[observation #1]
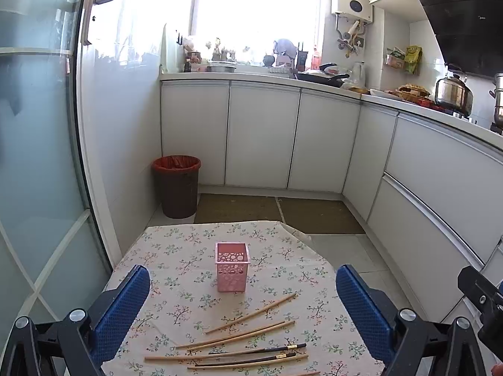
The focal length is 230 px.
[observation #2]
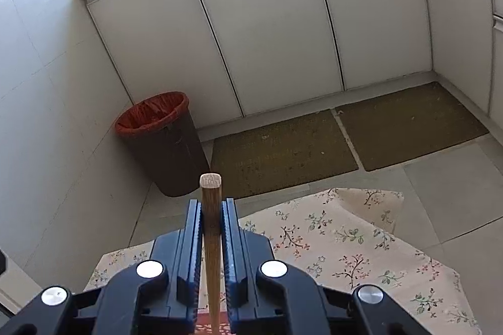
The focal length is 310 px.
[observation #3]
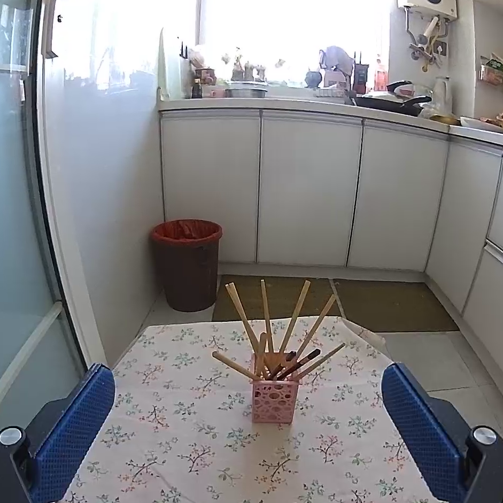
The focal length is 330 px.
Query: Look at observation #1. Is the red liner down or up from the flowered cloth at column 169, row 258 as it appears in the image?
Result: up
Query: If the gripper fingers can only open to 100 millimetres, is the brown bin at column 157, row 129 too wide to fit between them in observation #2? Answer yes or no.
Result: yes
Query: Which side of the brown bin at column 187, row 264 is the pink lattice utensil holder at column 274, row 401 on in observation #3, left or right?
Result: right
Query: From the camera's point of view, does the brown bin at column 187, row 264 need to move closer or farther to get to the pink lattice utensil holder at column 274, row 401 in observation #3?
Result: closer
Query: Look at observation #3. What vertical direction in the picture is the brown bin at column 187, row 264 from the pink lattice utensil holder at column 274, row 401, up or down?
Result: up
